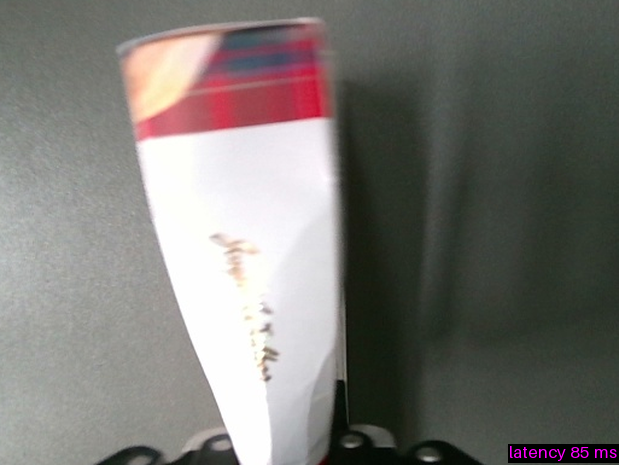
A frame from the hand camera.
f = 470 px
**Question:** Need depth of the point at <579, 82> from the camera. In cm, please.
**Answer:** Looks like 15.5 cm.

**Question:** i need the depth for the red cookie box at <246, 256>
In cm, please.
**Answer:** I'd say 10.5 cm.

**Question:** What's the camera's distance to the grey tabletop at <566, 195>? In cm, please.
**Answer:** It's about 16.1 cm away.

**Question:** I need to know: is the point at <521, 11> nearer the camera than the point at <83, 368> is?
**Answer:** Yes.

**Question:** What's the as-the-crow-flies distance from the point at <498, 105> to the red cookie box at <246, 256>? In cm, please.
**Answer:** Roughly 11.0 cm.

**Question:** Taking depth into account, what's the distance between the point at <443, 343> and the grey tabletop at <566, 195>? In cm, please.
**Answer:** Close to 7.1 cm.

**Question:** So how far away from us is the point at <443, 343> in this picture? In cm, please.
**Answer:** The depth is 18.1 cm.

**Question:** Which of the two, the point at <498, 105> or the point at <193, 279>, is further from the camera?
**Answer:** I think the point at <498, 105>.

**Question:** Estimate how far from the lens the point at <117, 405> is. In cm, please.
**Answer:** Maybe 22.8 cm.

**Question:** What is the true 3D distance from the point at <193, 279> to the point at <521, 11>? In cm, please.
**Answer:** Roughly 13.8 cm.

